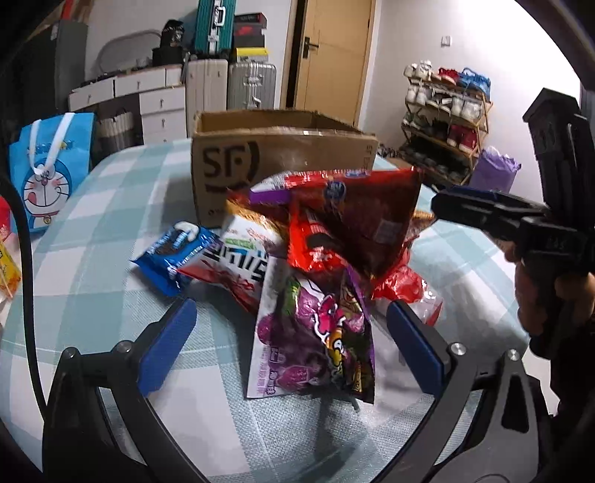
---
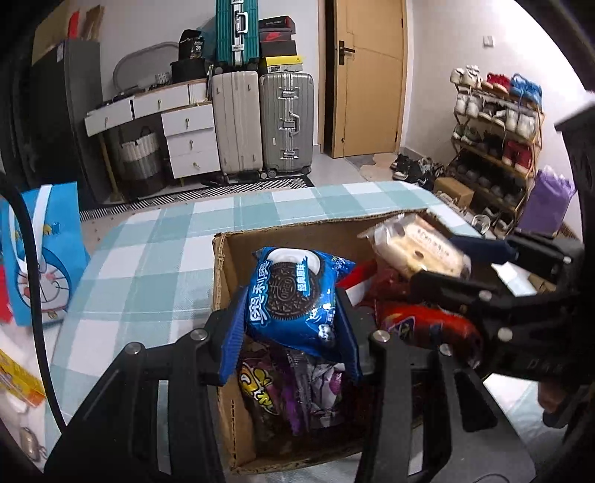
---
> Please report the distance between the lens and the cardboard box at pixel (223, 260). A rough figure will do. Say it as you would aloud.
seventeen centimetres
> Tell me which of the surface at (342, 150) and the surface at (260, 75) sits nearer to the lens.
the surface at (260, 75)
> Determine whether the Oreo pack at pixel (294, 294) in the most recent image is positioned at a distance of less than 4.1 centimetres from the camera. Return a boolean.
false
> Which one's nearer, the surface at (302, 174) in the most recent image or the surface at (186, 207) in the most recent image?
the surface at (186, 207) in the most recent image
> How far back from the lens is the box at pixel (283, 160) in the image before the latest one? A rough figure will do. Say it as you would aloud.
twenty-four centimetres
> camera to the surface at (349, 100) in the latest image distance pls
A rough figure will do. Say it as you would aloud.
two hundred thirteen centimetres
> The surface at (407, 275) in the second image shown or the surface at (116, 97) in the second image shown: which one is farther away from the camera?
the surface at (116, 97) in the second image shown
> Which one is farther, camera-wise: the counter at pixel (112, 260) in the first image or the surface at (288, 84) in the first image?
the surface at (288, 84) in the first image
